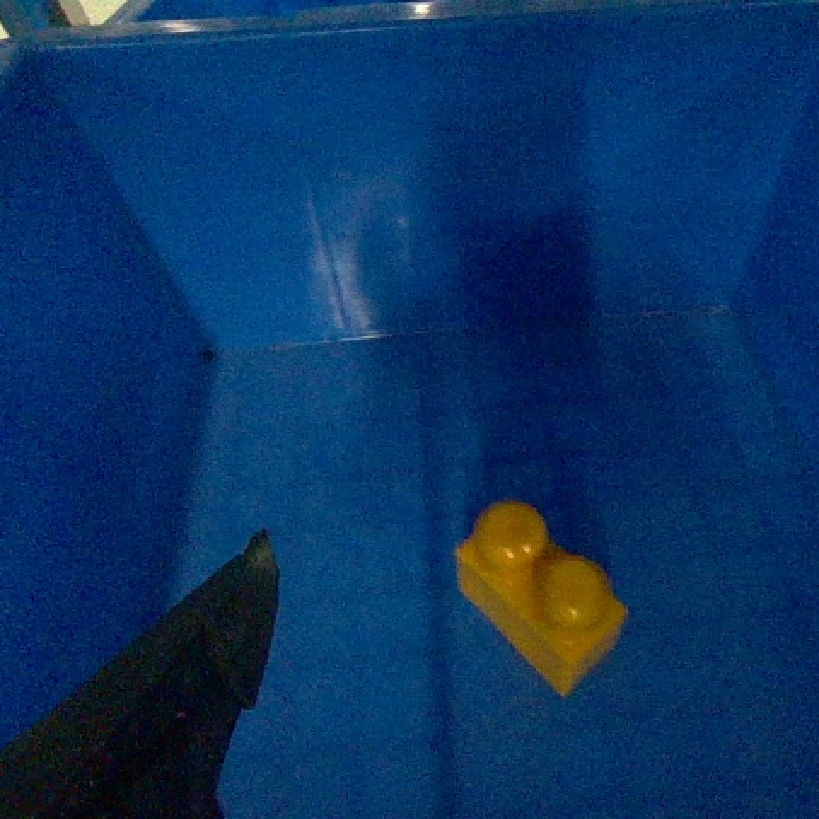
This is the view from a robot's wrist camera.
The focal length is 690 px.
In photo terms, if a rope tied to the yellow block located at (540, 591) is pulled leftwards, does the yellow block located at (540, 591) move toward the centre or away from the centre? Format: JSON Answer: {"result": "toward the centre"}
Sharing only one half of the picture, left or right, which half would mostly leave out the yellow block located at (540, 591)? Format: JSON Answer: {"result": "left"}
